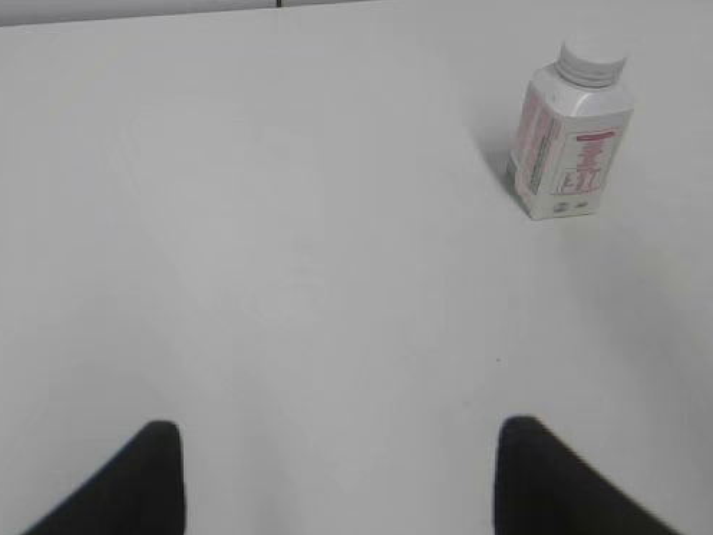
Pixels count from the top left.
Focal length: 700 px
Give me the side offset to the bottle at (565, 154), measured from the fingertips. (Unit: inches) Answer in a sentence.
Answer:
The left/right gap between the gripper fingers and the bottle at (565, 154) measures 5.6 inches right.
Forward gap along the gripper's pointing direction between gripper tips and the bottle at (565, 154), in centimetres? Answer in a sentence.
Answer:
To be level with the bottle at (565, 154), the gripper must still advance 33.1 centimetres.
